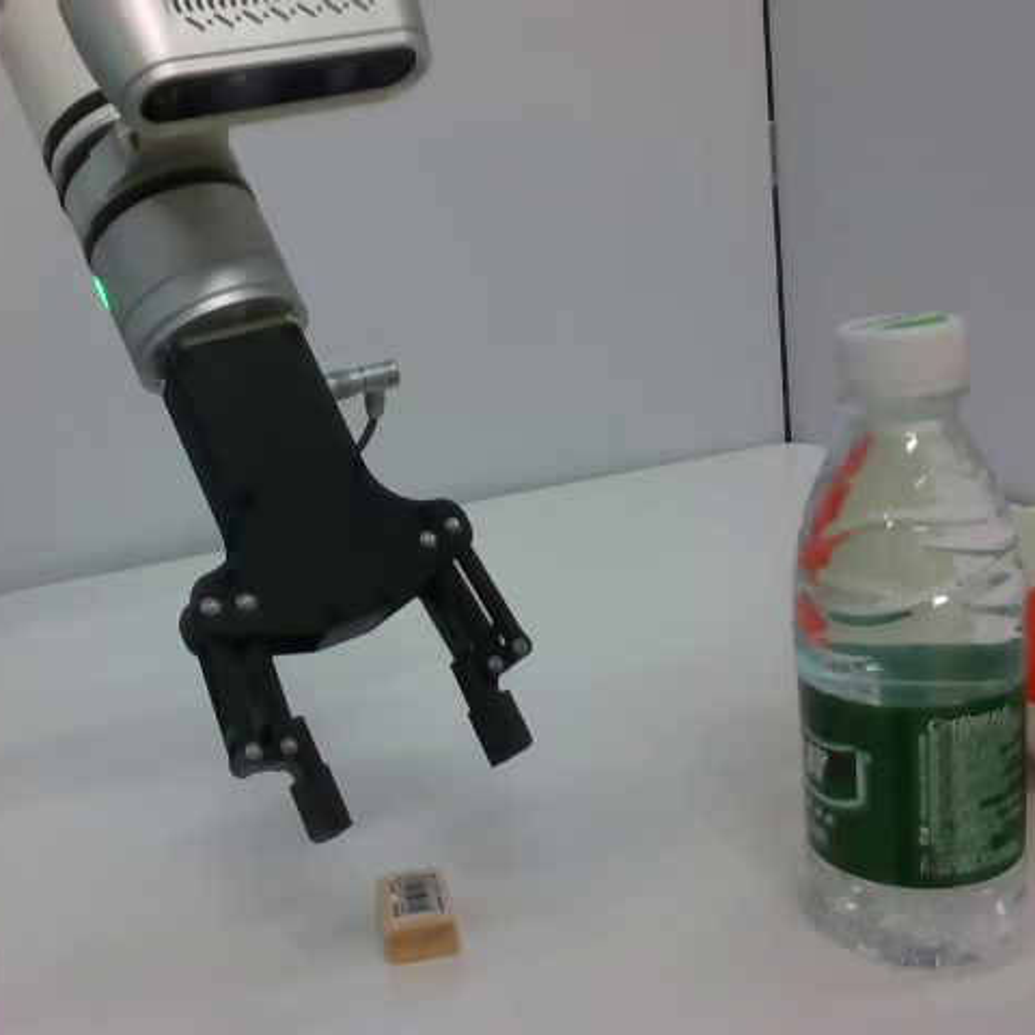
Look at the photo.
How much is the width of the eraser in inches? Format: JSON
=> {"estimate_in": 0.9}
